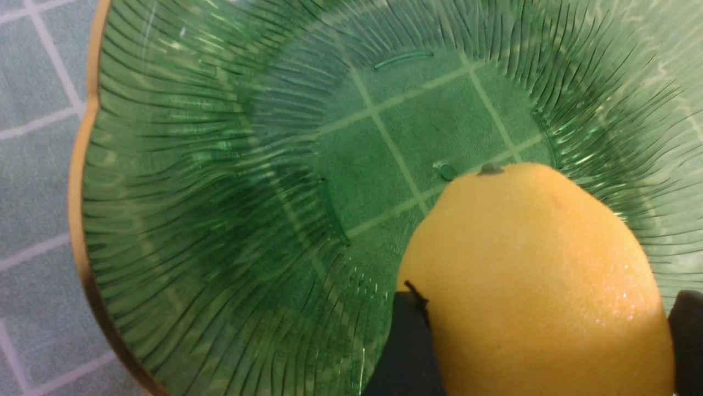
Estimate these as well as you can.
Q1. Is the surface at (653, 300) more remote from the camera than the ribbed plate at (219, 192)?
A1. No

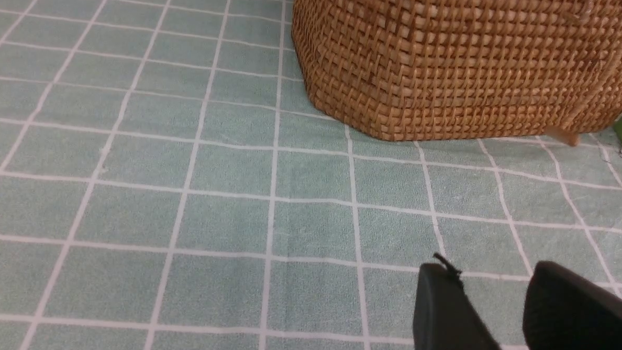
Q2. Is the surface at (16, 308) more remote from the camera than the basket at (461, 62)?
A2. No

